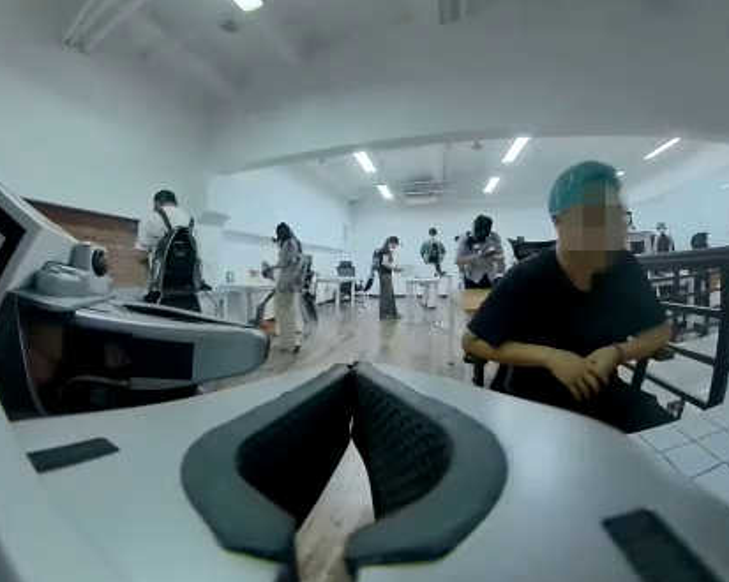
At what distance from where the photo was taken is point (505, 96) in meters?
1.775

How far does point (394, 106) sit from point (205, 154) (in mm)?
2210

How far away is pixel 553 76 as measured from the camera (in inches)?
63.31

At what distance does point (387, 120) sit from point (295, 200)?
9.403 feet

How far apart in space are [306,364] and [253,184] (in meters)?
2.557

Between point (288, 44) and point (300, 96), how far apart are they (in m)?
0.550

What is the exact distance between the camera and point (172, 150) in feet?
6.855

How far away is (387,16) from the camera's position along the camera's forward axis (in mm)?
1699

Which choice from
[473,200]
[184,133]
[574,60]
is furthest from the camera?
[473,200]

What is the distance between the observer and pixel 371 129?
211.9cm

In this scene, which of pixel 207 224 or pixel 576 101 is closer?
pixel 576 101

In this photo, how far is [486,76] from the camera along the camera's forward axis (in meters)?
1.762

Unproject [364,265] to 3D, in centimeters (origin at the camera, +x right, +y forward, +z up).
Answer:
(0.0, 589.2, 56.1)

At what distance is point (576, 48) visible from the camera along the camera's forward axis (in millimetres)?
1441

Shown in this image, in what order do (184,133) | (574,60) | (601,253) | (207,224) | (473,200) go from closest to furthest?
(601,253) → (574,60) → (184,133) → (207,224) → (473,200)

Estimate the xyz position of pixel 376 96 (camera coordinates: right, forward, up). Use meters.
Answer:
(0.131, 2.027, 1.784)

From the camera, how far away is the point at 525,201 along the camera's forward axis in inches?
192.63

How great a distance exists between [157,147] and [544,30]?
3.976 m

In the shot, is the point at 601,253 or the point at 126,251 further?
the point at 126,251

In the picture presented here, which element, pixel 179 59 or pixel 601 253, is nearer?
pixel 601 253

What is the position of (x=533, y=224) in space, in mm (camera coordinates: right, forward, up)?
(3590, 4971, 1251)

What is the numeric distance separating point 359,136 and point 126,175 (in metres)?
2.208

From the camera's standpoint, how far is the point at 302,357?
2.898m
